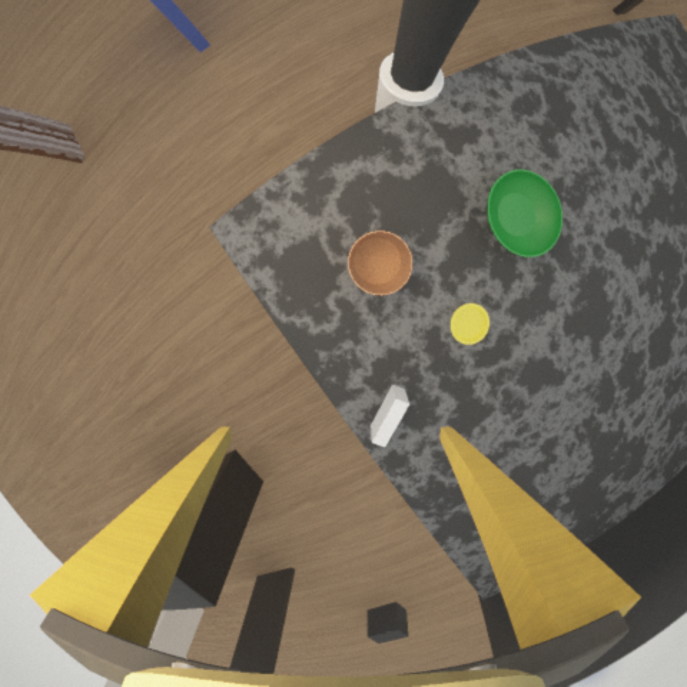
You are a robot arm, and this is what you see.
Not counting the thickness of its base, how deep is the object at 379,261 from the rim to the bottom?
6.4 cm
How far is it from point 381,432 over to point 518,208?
38.1 cm
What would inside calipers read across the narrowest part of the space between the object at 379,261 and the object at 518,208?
12.1 cm
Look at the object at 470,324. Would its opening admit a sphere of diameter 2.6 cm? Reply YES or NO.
YES
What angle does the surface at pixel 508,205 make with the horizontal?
1 deg
